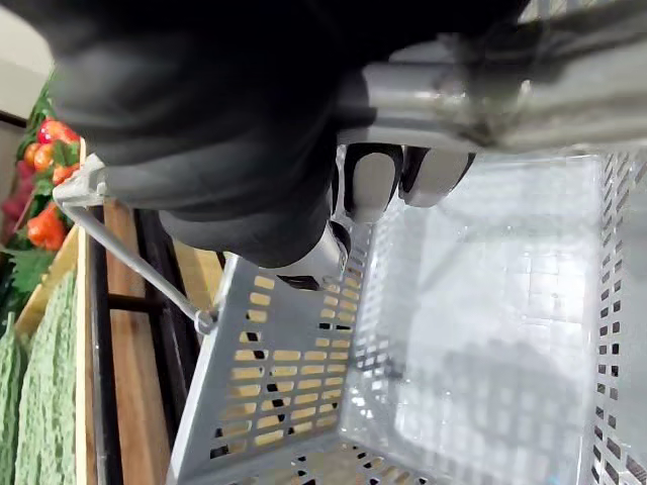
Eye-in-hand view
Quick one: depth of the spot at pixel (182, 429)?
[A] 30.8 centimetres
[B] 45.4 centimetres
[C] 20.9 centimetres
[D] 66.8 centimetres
[C] 20.9 centimetres
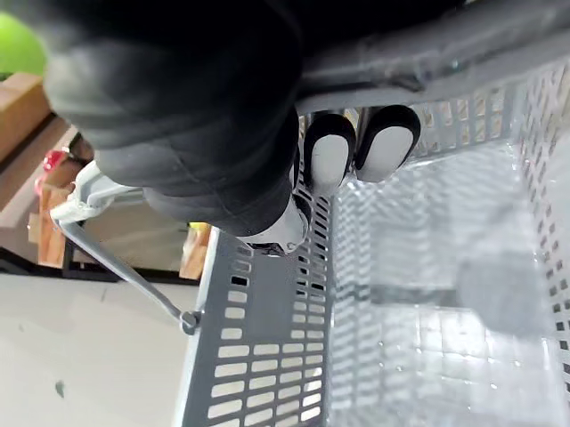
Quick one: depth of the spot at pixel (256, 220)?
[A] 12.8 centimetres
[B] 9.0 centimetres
[B] 9.0 centimetres
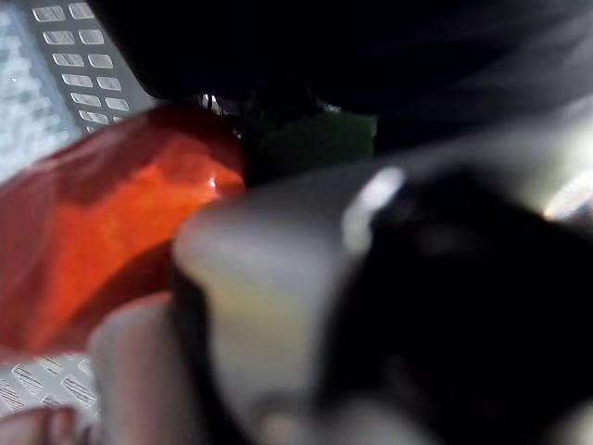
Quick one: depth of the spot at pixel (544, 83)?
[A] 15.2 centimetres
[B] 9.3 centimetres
[B] 9.3 centimetres
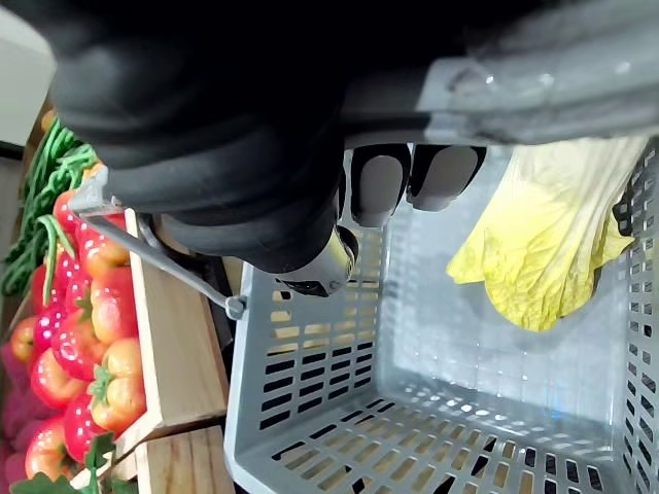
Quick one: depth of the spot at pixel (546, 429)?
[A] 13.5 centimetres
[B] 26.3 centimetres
[B] 26.3 centimetres
